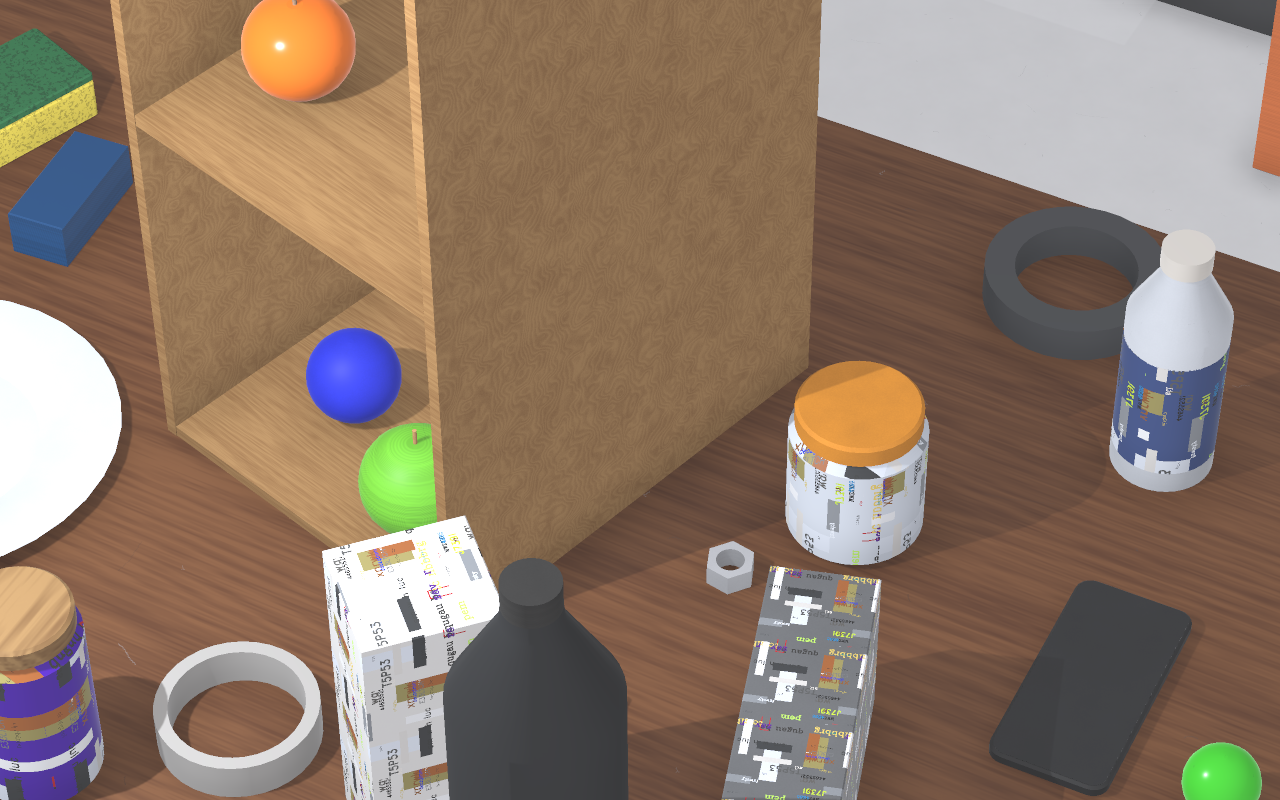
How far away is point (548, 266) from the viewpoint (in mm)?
1991

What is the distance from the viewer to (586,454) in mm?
2119

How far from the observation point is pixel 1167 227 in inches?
146.57

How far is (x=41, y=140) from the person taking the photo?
94.89 inches

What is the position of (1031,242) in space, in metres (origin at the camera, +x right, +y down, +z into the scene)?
(0.243, -0.098, 2.315)

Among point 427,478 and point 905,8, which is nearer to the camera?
point 427,478

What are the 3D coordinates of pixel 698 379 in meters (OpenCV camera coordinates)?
(0.034, -0.012, 2.172)

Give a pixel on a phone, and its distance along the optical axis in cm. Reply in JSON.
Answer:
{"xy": [1090, 688], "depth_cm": 207.2}

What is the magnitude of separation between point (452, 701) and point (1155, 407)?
0.558 meters

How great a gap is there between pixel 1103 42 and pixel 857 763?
6.731 ft

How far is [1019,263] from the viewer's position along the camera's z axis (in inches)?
91.13

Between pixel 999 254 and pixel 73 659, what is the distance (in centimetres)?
66.1

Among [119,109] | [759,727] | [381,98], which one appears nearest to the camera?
[759,727]

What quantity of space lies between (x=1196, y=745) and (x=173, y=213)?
2.123 ft

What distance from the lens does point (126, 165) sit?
7.778 ft

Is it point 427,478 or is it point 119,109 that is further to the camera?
point 119,109

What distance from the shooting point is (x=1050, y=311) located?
2.265 metres

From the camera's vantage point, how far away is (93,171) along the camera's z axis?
2.347 meters
